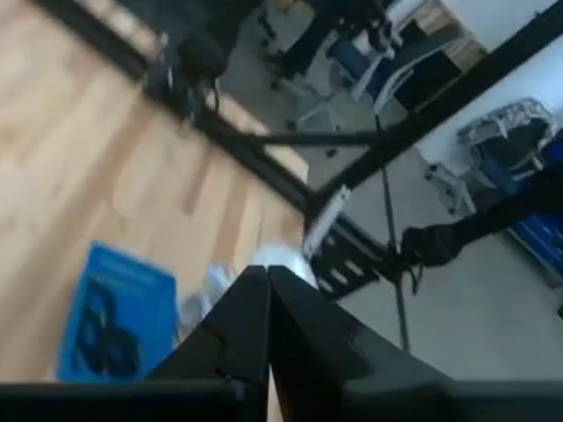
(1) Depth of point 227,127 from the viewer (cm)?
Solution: 92.5 cm.
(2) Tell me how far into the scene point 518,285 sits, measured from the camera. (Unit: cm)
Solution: 496.3 cm.
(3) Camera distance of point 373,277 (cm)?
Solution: 107.3 cm.
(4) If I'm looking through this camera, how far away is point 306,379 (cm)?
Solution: 7.6 cm.
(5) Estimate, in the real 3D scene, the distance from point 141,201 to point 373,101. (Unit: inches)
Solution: 115.4 in.
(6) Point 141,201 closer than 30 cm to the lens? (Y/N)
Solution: N.
